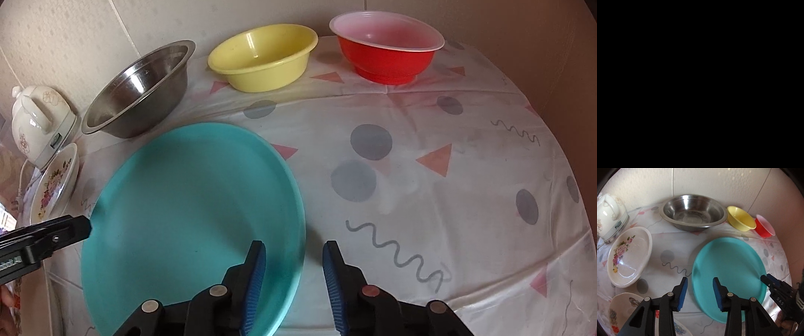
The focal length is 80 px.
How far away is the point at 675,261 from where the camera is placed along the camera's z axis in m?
0.153

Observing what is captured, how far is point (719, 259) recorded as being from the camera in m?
0.171

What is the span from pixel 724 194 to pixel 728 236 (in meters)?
0.221

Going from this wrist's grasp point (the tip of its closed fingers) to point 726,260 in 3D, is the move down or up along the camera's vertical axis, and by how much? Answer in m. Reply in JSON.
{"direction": "up", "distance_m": 0.031}

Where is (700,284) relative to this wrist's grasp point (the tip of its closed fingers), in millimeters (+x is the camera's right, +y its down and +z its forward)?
(1, 14, 13)

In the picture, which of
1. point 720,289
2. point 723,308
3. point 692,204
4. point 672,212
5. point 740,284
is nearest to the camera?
point 723,308

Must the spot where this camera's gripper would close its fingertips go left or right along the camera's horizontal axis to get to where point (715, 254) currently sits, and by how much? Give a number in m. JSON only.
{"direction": "right", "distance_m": 0.035}

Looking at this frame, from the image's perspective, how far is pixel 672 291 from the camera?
8.6 centimetres

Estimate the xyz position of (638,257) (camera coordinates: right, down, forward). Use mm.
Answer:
(-139, -2, 142)

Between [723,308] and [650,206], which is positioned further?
[650,206]

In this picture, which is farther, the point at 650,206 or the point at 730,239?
the point at 650,206

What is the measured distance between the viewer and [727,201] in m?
0.278

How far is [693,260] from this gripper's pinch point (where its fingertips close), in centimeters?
4.4

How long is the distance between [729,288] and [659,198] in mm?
385

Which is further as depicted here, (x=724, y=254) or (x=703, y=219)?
(x=703, y=219)

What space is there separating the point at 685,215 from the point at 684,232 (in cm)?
8.0

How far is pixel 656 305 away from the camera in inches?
2.48

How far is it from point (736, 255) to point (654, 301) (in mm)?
189

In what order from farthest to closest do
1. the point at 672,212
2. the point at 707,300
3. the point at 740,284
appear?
the point at 672,212, the point at 740,284, the point at 707,300

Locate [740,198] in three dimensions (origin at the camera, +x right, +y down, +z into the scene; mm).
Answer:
(191, -282, 257)

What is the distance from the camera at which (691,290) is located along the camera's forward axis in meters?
0.135

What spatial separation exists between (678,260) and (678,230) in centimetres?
8.4

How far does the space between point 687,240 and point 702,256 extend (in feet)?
0.177

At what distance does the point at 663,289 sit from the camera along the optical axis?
0.418 ft

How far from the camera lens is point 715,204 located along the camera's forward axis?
0.200 m

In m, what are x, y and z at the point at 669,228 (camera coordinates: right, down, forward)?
(-0.081, -0.078, 0.187)

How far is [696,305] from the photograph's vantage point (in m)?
0.124
